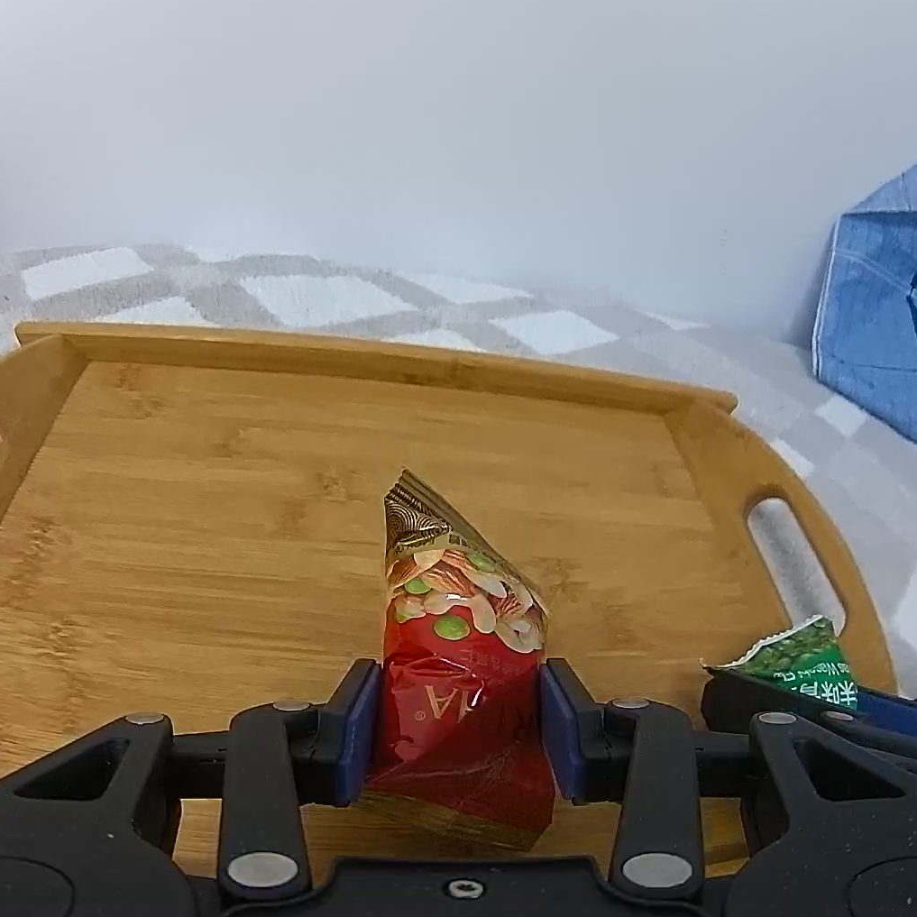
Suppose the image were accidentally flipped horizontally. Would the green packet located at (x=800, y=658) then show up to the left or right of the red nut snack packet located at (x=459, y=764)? Left.
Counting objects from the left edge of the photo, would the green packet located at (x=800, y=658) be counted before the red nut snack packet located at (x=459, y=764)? No.
